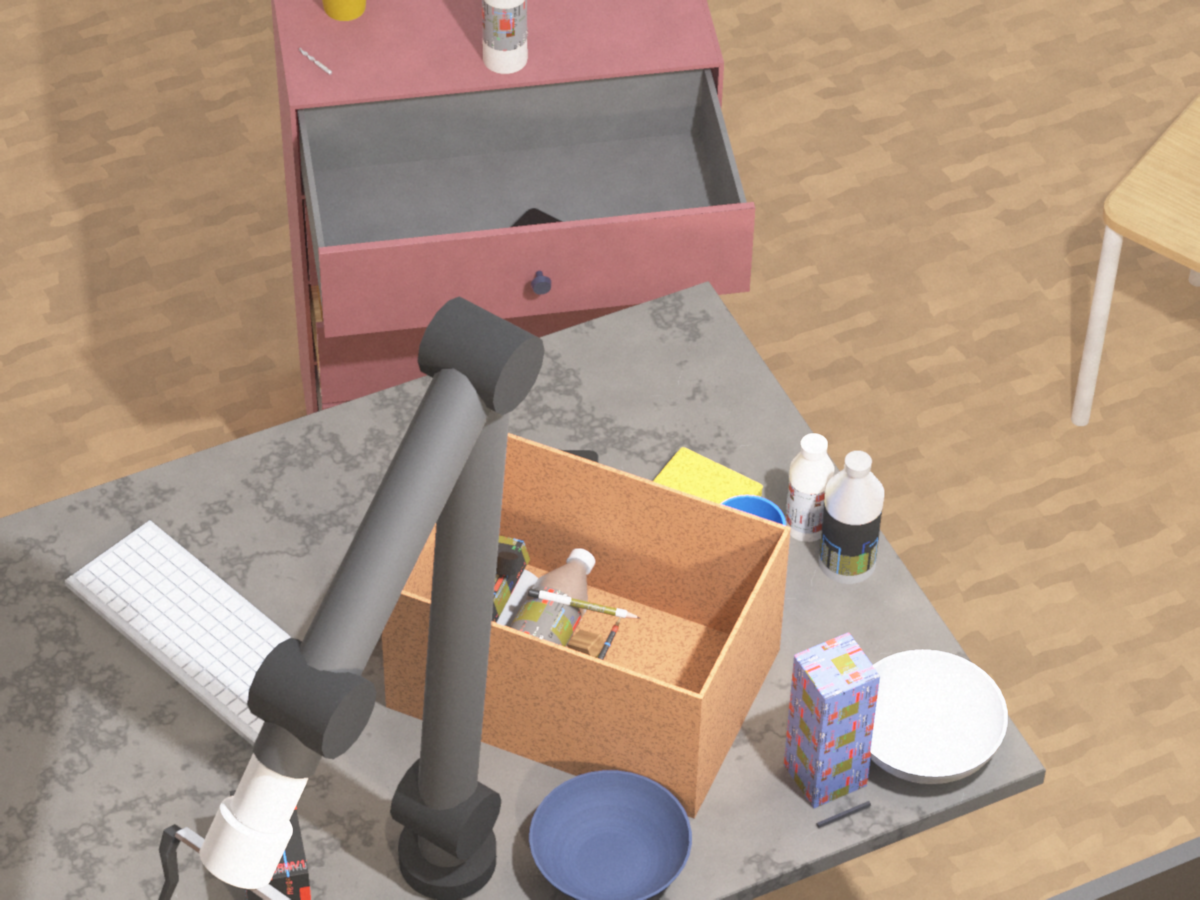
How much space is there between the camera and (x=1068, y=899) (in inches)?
124.99

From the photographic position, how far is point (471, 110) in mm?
4528

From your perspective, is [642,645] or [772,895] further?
[772,895]

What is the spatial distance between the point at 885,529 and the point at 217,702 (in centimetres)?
156.5

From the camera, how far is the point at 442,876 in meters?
3.572

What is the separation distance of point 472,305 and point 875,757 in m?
0.846

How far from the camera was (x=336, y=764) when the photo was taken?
371.1 cm

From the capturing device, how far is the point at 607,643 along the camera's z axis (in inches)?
147.71

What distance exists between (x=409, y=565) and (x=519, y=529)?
790 millimetres

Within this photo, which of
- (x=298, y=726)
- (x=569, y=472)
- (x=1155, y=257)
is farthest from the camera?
(x=1155, y=257)

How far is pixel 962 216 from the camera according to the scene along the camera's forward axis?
5493mm

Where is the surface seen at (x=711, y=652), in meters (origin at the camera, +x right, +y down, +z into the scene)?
(0.129, 0.234, 3.820)

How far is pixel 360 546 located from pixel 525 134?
63.18 inches

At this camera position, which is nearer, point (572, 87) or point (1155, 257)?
point (572, 87)

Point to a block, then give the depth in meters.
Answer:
(586, 643), 3.742 meters

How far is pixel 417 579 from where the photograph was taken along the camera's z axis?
3.709 meters

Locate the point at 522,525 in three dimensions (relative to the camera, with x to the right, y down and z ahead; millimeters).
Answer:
(-90, 88, 3853)

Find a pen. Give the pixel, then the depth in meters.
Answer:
[581, 604], 3.730 meters

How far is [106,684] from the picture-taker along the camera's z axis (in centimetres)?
378.1
